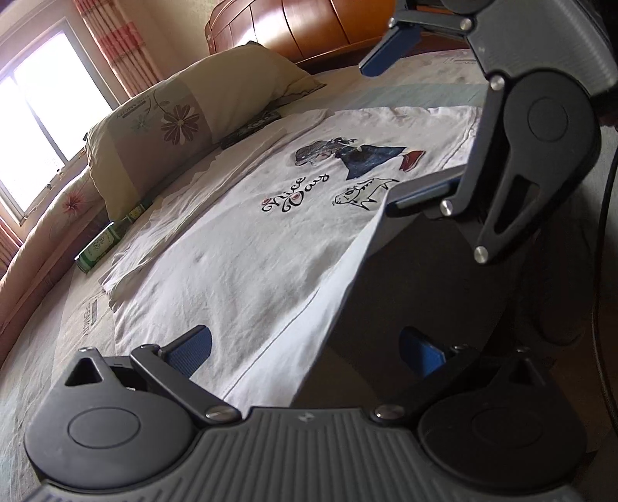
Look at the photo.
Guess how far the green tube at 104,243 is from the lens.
Around 55.0 cm.

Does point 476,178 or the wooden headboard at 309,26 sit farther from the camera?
The wooden headboard at 309,26 is further away.

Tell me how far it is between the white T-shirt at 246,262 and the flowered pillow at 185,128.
roughly 54.4 cm

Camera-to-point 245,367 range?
Roughly 17.4 cm.

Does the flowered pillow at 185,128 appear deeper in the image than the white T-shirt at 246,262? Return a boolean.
true

